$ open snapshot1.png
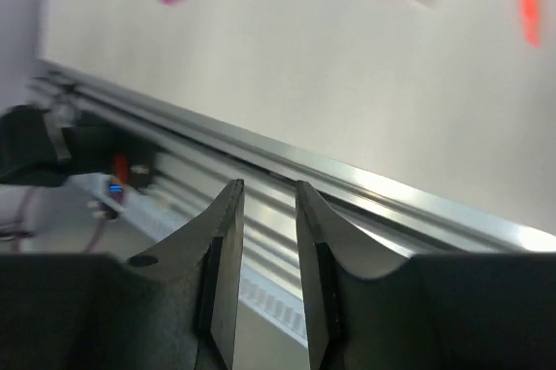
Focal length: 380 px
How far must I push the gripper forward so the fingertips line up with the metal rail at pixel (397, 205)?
Something like 6.9 cm.

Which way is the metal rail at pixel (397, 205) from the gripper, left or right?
Confirmed: right.

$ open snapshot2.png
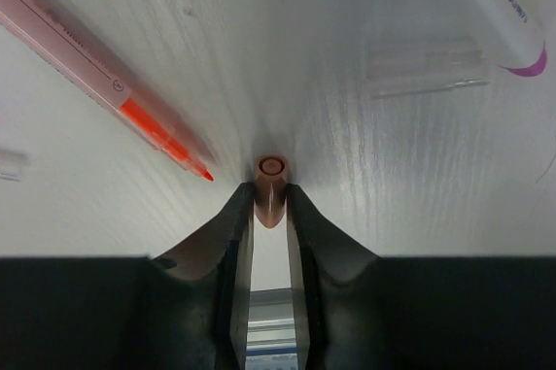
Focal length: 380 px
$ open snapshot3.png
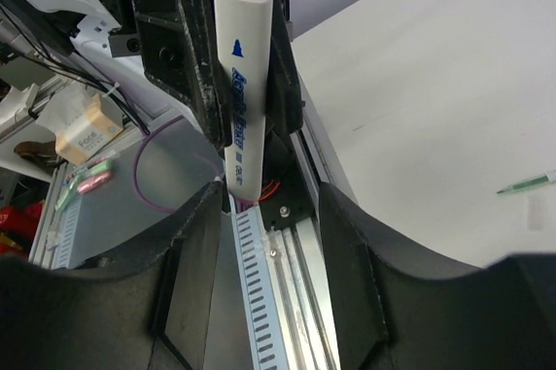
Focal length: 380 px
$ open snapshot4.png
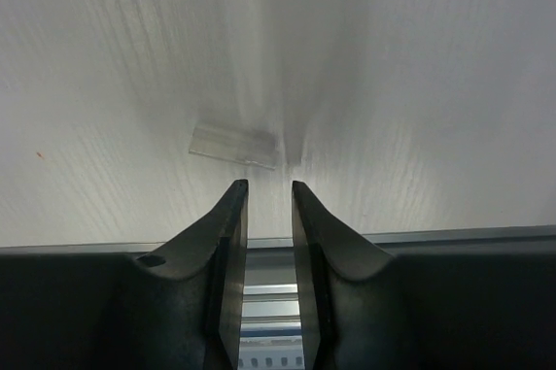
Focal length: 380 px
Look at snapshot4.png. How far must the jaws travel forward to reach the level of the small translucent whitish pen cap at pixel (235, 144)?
Around 1.3 cm to go.

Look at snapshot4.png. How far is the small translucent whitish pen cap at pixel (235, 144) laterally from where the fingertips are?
Something like 1.3 cm to the left.

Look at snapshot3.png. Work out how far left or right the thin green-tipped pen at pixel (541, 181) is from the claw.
For the thin green-tipped pen at pixel (541, 181): 26.6 cm to the right.

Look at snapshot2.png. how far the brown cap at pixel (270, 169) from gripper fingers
About 1.4 cm straight-line.

